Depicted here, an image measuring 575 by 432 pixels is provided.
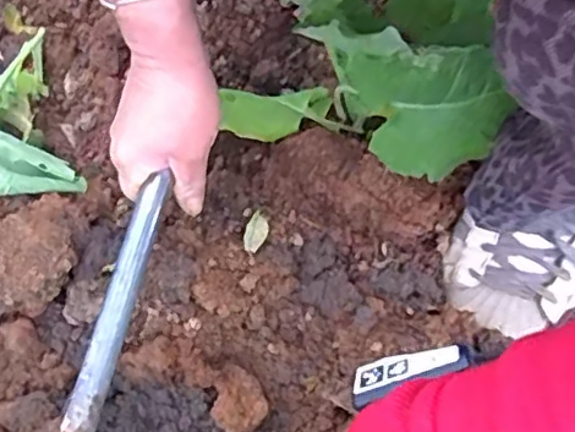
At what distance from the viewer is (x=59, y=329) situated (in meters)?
0.475

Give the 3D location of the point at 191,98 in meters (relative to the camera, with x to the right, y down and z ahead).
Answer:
(-0.059, -0.072, 0.420)

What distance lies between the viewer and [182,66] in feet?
1.340

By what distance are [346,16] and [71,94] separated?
266 millimetres

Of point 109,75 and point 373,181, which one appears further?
point 109,75

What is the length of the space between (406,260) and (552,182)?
194 millimetres

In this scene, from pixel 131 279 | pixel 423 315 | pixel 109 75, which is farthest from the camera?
pixel 109 75

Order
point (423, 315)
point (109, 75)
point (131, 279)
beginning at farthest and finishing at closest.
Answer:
point (109, 75) → point (423, 315) → point (131, 279)

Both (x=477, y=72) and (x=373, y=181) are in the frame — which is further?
(x=373, y=181)

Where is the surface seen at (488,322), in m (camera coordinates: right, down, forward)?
(0.139, 0.076, 0.531)

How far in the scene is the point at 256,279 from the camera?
494 mm

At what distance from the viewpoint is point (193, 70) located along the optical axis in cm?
41.2

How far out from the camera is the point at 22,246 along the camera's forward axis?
446 mm

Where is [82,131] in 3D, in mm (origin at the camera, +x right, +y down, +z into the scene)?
(-166, -69, 543)

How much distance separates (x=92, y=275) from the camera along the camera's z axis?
0.480 m

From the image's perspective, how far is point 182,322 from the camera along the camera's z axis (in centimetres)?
49.0

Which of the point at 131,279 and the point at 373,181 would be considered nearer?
the point at 131,279

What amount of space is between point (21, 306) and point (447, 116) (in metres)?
0.305

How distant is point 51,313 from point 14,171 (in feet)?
0.343

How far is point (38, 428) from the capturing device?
0.440 m

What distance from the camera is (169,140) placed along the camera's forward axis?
42.8cm

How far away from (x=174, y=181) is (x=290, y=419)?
0.598 feet

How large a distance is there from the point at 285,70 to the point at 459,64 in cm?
21.9
